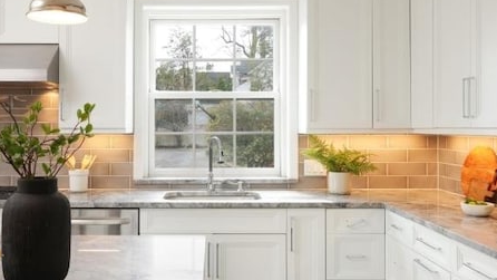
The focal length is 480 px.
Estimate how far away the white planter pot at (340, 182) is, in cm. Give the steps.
Edge pixels: (326, 183), (351, 183)
Physical size: about 16.6 cm
Size in pixels = 351 - 326 = 25 px
Distance from the camera = focal length * physical size / size in pixels = 480 * 16.6 / 25 = 318.7 cm
